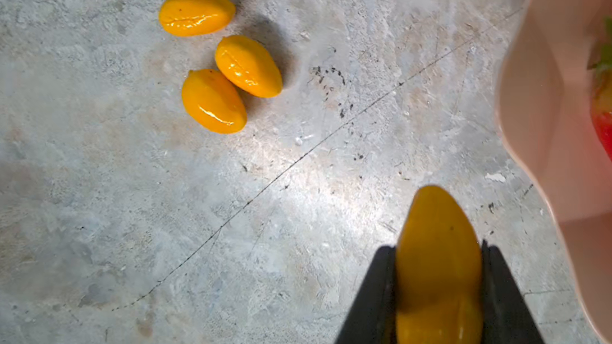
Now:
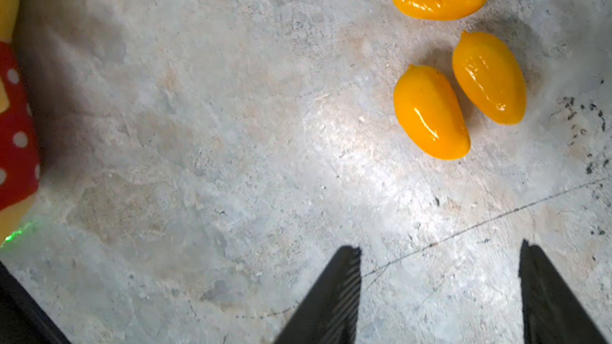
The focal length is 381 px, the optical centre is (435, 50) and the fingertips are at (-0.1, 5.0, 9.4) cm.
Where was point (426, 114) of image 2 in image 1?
[205, 104]
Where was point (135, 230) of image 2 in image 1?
[10, 266]
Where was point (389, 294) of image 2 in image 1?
[227, 250]
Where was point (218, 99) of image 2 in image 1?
[59, 137]
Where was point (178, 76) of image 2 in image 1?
[22, 127]
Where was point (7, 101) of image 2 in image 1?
out of view
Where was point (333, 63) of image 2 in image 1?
[144, 85]
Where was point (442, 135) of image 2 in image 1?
[223, 117]
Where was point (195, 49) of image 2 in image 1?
[31, 101]
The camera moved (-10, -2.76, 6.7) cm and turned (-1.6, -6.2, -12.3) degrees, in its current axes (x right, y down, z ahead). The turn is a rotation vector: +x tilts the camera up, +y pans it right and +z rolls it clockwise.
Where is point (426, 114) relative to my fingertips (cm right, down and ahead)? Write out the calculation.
Match in image 1: (205, 104)
Lens distortion: small
Without the rotation = (205, 104) rotated by (1.6, 6.2, 12.3) degrees = (253, 48)
Parallax in x = 253 - 426 = -173 px
Pixels from centre = 253 - 435 = -182 px
Depth = (focal length · move right - pixels from centre · move ahead) / parallax = (381 · (-10) - (-182) · 6.7) / (-173) = (-3810 - (-1219.4)) / (-173) = -2590.6 / (-173) = 15.0 cm
Right of the camera = (x - centre x) · depth / focal length = (426 - 435) · 15.0 / 381 = -0.4 cm
Down from the camera = (y - centre y) · depth / focal length = (114 - 50) · 15.0 / 381 = 2.5 cm
From the fingertips = (right, down, depth) - fingertips = (-0.4, 2.5, 15.0) - (-0.1, 5.0, 9.4) = (-0.3, -2.5, 5.6) cm
Would closing now pinch that exact spot? no
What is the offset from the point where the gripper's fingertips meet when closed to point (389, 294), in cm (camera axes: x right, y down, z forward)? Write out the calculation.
Match in image 1: (227, 250)
Lens distortion: small
Without the rotation = (227, 250) rotated by (1.6, 6.2, 12.3) degrees = (246, 185)
Parallax in x = 246 - 389 = -143 px
Pixels from centre = 246 - 435 = -189 px
Depth = (focal length · move right - pixels from centre · move ahead) / parallax = (381 · (-10) - (-189) · 6.7) / (-143) = (-3810 - (-1266.3)) / (-143) = -2543.7 / (-143) = 17.8 cm
Right of the camera ≈ -2.2 cm
Down from the camera ≈ 10.7 cm
From the fingertips = (right, down, depth) - fingertips = (-2.2, 10.7, 17.8) - (-0.1, 5.0, 9.4) = (-2.1, 5.7, 8.4) cm
Would closing now pinch that exact spot? no
